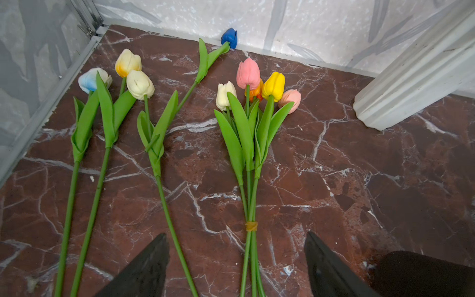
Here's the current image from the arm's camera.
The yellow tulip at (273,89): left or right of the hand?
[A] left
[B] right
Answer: [B]
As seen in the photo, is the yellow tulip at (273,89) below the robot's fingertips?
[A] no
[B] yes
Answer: [A]
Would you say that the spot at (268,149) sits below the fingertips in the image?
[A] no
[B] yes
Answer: [A]
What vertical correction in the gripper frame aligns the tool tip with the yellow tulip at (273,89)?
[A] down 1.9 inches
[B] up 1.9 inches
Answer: [B]
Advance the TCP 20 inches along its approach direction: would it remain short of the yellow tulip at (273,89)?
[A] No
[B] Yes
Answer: [A]
